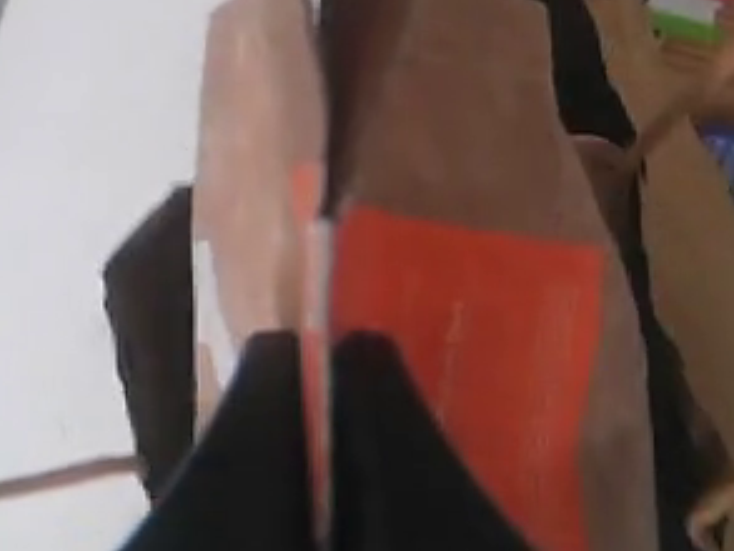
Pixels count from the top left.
1. How far from the camera would you say pixel <166, 507> is? [cm]
8.8
2. How far away does pixel <326, 452> sit from the point where this was shot? [cm]
9.9
3. is pixel <26, 209> more distant from the lens than pixel <296, 472>
Return a boolean.
true
4. Work out how much farther pixel <266, 386> lies from the camera than pixel <286, 547> does. [cm]
2.0
5. Range to pixel <449, 527>? [cm]
8.6
